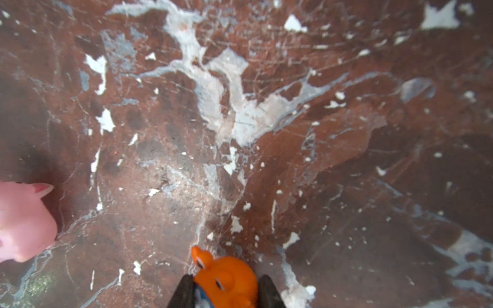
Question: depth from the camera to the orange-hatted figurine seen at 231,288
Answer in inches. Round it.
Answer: I'd estimate 3 in.

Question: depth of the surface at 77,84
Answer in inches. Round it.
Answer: I'd estimate 4 in.

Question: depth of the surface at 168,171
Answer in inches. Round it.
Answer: I'd estimate 4 in.

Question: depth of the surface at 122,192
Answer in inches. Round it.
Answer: I'd estimate 4 in.

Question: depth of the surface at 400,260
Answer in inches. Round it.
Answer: I'd estimate 4 in.

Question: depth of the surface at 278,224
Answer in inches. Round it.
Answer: I'd estimate 4 in.

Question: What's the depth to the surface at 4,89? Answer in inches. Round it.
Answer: Maybe 4 in.

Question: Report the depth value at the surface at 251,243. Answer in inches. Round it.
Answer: I'd estimate 4 in.

